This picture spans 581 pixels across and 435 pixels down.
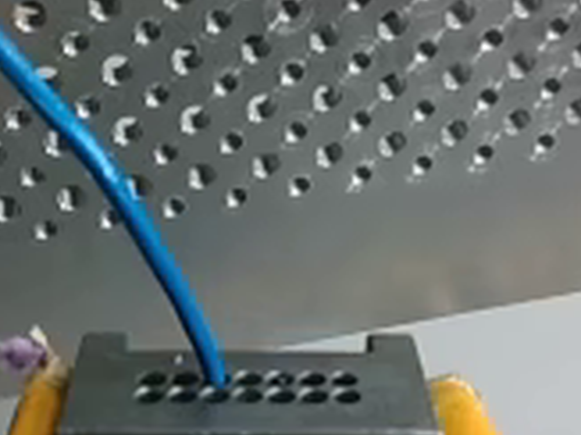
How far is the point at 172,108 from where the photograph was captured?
31.1 cm

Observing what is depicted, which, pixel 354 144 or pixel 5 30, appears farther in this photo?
pixel 354 144

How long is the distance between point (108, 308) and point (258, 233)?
0.06m

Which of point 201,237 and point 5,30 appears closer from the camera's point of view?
point 5,30

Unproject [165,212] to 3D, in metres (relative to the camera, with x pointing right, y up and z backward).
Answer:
(-0.039, 0.002, -0.332)

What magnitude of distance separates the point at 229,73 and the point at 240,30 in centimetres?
1.4

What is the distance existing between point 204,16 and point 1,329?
126mm

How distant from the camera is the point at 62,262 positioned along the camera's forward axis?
334mm

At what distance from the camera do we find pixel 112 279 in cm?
34.3

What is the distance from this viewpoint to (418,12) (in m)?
0.31

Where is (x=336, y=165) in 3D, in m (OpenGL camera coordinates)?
(0.014, 0.016, -0.336)

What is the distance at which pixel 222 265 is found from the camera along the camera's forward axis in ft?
1.15

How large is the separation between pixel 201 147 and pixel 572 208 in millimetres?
131

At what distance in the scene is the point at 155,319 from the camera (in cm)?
35.7

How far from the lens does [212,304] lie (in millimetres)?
358

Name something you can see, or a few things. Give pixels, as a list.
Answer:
- connector (233, 422)

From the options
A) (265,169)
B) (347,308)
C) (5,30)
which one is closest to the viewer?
(5,30)

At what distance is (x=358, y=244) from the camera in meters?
0.36
